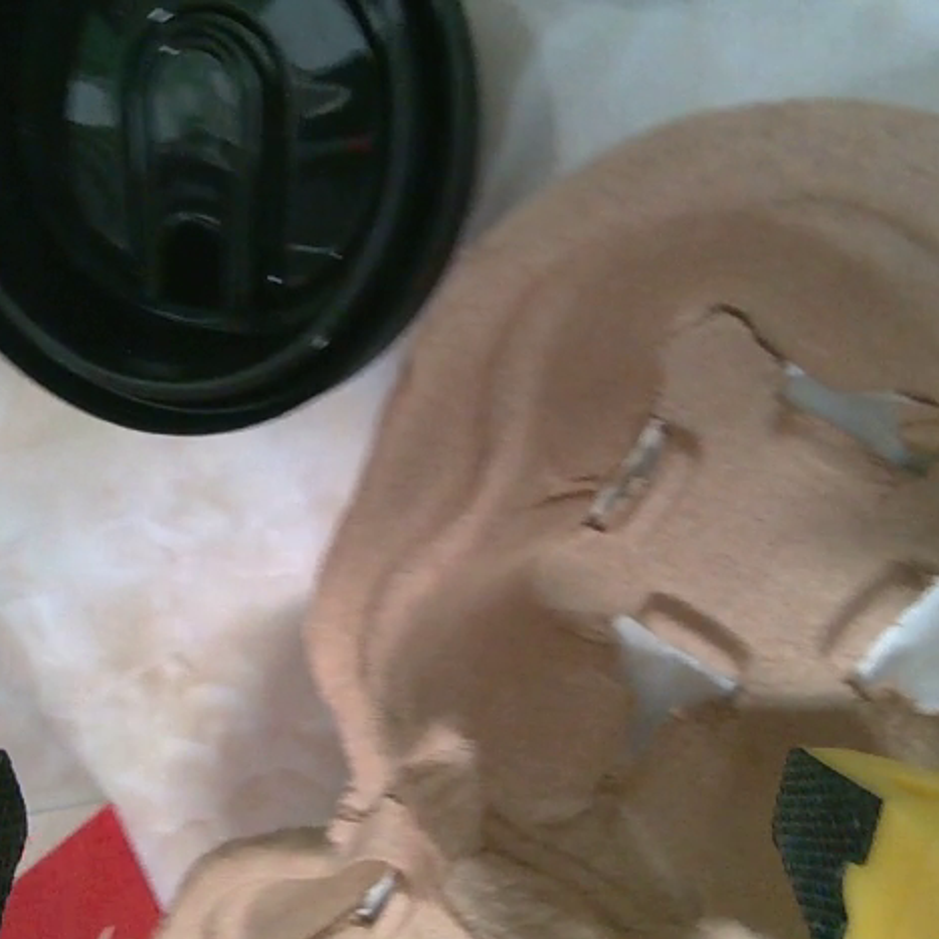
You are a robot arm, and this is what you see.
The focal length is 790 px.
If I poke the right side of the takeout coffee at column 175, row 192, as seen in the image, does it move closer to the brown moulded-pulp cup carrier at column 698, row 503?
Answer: No
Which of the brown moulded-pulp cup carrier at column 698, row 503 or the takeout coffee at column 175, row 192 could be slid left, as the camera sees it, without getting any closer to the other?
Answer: The takeout coffee
